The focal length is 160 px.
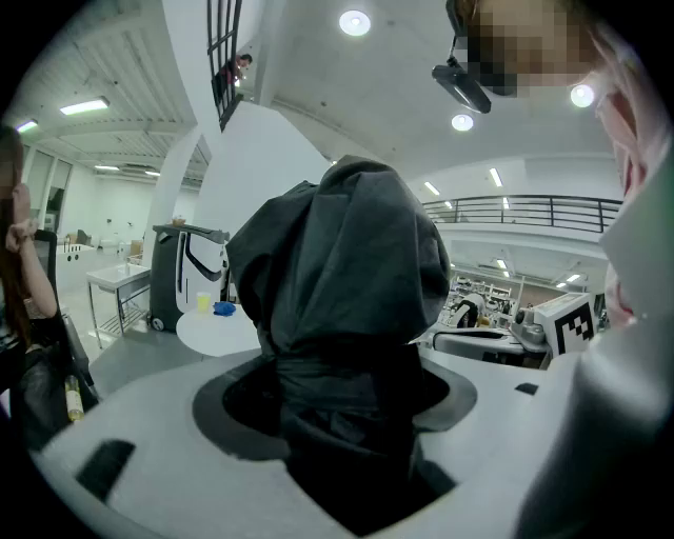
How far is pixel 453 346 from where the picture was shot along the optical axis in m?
0.15

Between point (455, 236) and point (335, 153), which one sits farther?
point (335, 153)

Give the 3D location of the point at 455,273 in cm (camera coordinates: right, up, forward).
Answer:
(352.4, -14.4, 408.6)

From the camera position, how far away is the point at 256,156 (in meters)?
2.27

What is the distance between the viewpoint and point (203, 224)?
2.11 meters

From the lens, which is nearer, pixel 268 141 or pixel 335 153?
pixel 268 141

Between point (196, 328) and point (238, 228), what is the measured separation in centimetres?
236.4

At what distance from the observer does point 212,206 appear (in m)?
2.12

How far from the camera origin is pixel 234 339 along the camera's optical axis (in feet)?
1.70

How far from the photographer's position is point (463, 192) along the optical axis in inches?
220.61

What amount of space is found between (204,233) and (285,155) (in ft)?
7.18

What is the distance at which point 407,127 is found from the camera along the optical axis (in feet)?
13.04

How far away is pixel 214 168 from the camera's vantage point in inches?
78.98

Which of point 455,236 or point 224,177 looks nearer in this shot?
point 224,177

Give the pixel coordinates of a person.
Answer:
(21,275)

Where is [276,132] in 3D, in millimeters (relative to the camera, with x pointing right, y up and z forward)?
(-1108, 2518, 2299)

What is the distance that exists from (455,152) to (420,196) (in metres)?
3.30

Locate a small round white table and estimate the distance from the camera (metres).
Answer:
[212, 336], 0.487 metres

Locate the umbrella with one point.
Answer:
(337, 264)

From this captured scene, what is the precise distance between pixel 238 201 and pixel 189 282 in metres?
1.74
